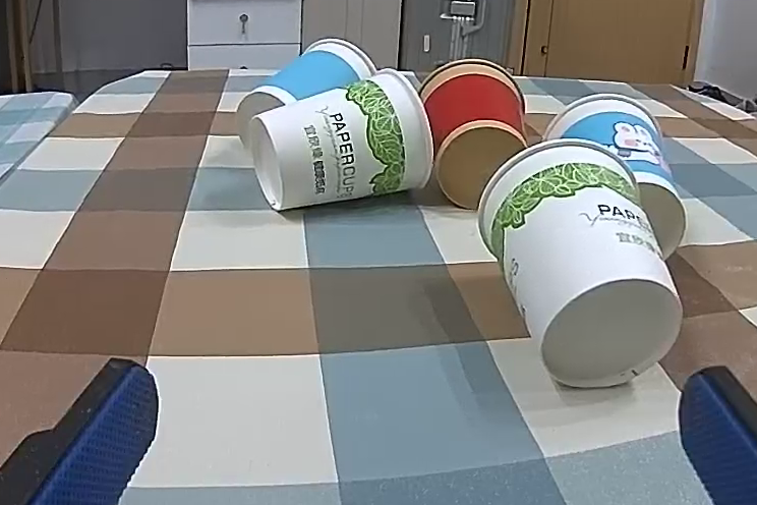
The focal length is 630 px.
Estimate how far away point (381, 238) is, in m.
0.352
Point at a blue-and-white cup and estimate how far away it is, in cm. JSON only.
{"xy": [333, 61], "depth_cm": 43.4}
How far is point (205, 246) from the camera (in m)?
0.327
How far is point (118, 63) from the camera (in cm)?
234.7
